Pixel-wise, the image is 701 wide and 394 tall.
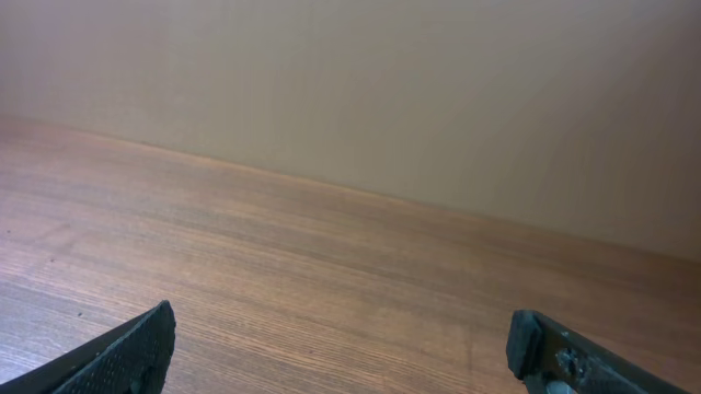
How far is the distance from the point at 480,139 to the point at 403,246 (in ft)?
0.749

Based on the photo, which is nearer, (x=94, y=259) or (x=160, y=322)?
(x=160, y=322)

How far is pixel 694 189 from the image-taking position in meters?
0.541

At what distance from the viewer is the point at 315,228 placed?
0.504 metres

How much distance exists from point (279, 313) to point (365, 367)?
0.098 m

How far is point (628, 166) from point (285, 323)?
1.844 feet

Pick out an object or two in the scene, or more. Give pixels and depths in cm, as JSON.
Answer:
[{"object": "plain beige wall", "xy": [438, 88], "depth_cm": 55.7}]

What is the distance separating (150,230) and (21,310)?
15.0 centimetres

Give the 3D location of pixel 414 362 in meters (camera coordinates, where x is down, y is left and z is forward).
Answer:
(0.150, -0.060, 0.317)

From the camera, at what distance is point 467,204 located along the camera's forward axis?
621mm

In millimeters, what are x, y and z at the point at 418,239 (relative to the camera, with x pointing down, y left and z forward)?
(63, -104, 515)

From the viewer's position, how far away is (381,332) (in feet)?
1.132

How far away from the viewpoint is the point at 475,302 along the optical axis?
1.326 ft

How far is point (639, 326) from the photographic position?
1.328ft

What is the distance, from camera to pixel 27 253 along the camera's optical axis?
374 mm

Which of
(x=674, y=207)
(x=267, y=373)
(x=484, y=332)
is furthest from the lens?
(x=674, y=207)

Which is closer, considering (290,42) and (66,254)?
(66,254)

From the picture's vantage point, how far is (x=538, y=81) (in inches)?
20.67
